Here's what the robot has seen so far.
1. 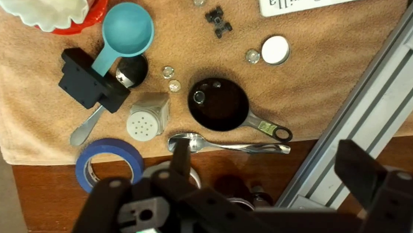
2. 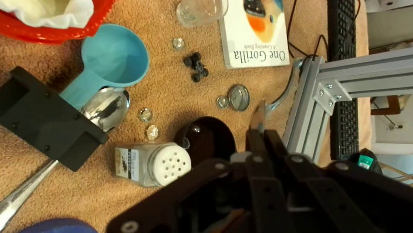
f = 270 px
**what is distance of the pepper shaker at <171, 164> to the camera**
Around 25.2 centimeters.

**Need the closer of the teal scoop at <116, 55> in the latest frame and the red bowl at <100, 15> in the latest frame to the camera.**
The red bowl.

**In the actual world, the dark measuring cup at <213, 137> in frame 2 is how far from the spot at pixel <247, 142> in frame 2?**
Around 25.4 centimeters.

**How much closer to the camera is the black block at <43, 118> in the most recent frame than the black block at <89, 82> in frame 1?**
14.2 centimeters.

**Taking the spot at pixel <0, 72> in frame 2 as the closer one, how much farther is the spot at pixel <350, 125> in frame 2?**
Around 42.3 centimeters.

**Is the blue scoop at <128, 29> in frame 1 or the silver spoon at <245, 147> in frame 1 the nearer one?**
The blue scoop.

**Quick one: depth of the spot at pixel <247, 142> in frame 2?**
Around 15.7 centimeters.

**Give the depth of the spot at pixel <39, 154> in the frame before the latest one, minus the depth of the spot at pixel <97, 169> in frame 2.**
16.4 centimeters.

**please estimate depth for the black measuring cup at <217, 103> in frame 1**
Around 43.6 centimeters.

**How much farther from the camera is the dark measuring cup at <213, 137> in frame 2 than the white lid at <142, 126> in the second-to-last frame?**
6.5 centimeters.

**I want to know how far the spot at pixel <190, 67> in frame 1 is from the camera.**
Around 42.4 centimeters.

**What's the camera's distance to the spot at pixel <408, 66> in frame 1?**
Around 38.7 centimeters.

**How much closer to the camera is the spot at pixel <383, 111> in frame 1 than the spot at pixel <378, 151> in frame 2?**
211.7 centimeters.

